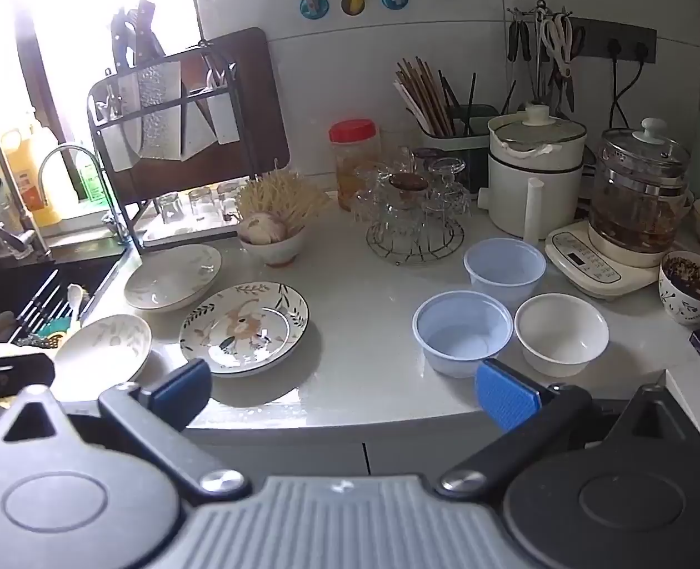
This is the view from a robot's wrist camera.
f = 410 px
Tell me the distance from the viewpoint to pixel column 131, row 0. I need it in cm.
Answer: Somewhere near 50.7 cm.
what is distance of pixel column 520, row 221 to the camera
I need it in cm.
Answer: Maybe 65.5 cm.
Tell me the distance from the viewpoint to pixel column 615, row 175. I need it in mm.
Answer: Approximately 483 mm.
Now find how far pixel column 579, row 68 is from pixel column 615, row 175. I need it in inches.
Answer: Just about 16.7 in.
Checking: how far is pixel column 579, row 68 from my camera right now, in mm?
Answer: 719 mm or so.
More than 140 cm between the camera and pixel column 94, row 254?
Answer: no
